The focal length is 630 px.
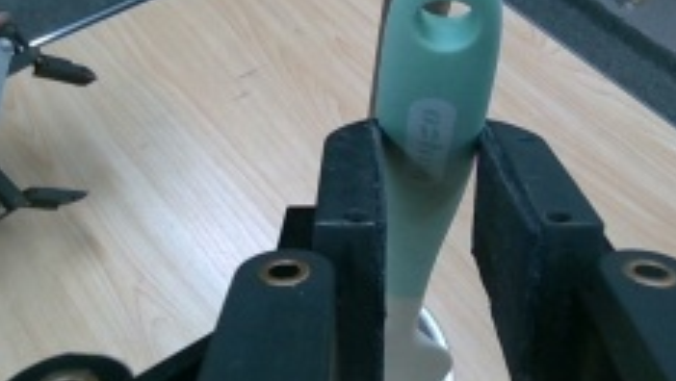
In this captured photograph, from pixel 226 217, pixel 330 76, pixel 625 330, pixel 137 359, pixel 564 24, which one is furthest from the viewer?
pixel 564 24

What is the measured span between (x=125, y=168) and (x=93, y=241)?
6.9 cm

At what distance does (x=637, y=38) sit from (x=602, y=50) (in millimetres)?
98

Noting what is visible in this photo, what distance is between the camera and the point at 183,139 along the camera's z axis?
555mm

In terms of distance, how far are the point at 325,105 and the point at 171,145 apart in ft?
0.461

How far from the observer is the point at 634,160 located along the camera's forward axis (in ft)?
1.822

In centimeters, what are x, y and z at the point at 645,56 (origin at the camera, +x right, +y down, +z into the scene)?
(76.6, -33.3, 149.3)

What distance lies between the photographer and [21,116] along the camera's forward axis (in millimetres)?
563

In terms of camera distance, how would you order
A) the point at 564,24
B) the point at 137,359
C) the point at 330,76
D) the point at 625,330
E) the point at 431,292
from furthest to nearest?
the point at 564,24
the point at 330,76
the point at 431,292
the point at 137,359
the point at 625,330

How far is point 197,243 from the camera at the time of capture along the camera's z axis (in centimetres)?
50.2

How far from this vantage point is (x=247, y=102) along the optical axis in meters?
0.580

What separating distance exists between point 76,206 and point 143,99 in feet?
0.386

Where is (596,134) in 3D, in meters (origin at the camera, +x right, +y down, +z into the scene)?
(0.242, -0.053, 0.571)

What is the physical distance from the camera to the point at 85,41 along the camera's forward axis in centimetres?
61.6

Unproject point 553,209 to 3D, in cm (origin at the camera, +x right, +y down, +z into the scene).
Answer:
(2.7, 0.2, 7.7)

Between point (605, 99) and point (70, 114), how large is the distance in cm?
49.9

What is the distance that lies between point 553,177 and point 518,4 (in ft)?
5.384

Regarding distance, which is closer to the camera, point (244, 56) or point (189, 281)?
point (189, 281)

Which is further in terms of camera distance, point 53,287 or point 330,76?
point 330,76

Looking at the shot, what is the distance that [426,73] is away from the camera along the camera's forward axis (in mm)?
93

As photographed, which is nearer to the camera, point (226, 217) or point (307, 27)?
point (226, 217)

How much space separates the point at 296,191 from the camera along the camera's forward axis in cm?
52.8

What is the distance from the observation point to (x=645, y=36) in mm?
1487
